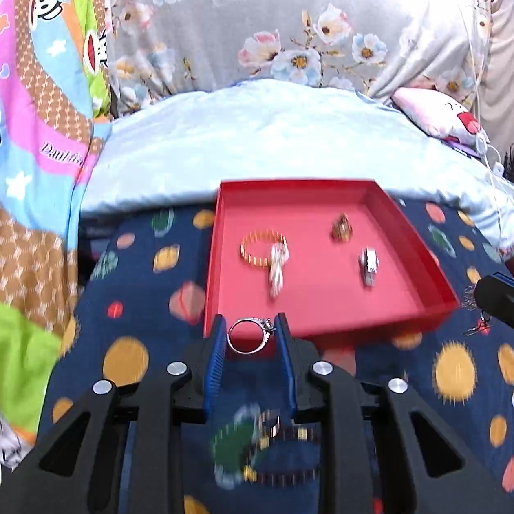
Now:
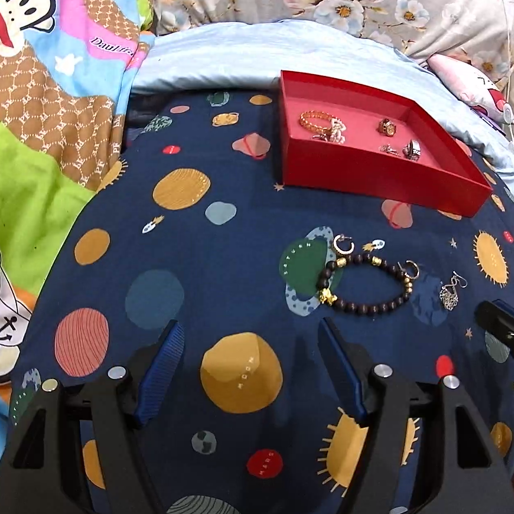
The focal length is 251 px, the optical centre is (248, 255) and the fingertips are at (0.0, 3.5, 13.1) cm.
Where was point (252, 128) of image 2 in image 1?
[191, 270]
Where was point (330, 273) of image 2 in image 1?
[252, 454]
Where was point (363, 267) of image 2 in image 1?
[288, 441]
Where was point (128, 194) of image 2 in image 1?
[83, 365]
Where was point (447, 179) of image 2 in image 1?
[396, 324]
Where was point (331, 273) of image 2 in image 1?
[253, 454]
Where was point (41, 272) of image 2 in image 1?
[32, 412]
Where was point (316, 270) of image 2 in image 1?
[242, 448]
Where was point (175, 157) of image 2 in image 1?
[119, 321]
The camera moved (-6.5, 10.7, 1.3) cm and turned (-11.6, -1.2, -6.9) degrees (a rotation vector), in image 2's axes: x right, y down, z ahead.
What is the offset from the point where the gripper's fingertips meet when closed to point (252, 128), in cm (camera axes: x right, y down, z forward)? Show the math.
In image 1: (191, 270)
Lens distortion: too large to triangulate
Depth by eye: about 27.8 cm
Right of the camera: about 0.4 cm
Down from the camera: about -15.6 cm
From the fingertips = (right, down, depth) - fingertips = (0.4, -15.6, 27.8) - (0.0, 3.5, 13.1) = (0.4, -19.1, 14.7) cm
Is that point where the fingertips would close? no
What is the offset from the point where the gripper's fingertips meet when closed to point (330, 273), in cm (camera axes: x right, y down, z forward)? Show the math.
In image 1: (252, 454)
Lens distortion: too large to triangulate
Depth by eye: about 16.3 cm
Right of the camera: about 5.5 cm
Down from the camera: about 1.2 cm
From the fingertips = (right, down, depth) - fingertips = (5.5, 1.2, 16.3) - (0.0, 3.5, 13.1) = (5.5, -2.3, 3.2) cm
Is that point where the fingertips would close? no
